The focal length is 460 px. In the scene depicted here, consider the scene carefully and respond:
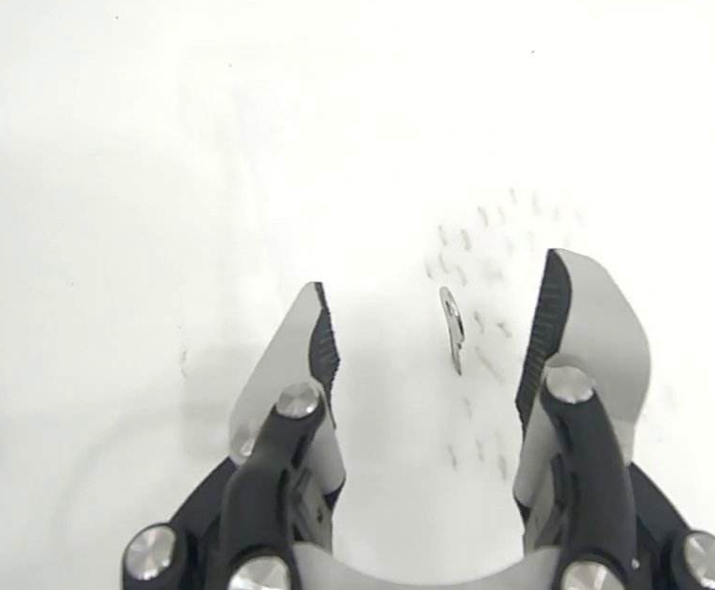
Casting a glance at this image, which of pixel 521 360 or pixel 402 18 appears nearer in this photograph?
pixel 521 360

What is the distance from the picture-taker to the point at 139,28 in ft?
0.62

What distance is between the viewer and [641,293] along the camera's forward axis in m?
0.16

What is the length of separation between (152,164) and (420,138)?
0.11 meters

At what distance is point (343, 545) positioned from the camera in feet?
0.53

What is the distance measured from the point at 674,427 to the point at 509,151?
0.408ft

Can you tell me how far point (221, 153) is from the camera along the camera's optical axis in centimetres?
18.1

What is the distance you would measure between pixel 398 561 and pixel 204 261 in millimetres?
131

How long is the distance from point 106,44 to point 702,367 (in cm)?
27.5

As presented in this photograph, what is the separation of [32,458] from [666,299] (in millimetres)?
249

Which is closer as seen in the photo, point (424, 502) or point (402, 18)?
point (424, 502)

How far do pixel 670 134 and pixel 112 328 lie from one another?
0.775 ft

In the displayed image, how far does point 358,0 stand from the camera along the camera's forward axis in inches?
7.29

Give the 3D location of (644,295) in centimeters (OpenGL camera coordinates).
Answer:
(11.3, 0.0, -16.2)

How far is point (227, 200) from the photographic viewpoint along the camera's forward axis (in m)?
0.18

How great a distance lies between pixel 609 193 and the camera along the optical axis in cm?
16.8

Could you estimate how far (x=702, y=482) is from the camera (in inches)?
6.01

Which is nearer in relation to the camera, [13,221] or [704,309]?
[704,309]

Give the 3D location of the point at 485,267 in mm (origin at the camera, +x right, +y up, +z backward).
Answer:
(50, 11, -167)

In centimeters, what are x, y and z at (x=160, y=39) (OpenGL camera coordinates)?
(-8.1, 10.6, -18.9)

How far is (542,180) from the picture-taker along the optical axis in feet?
0.56
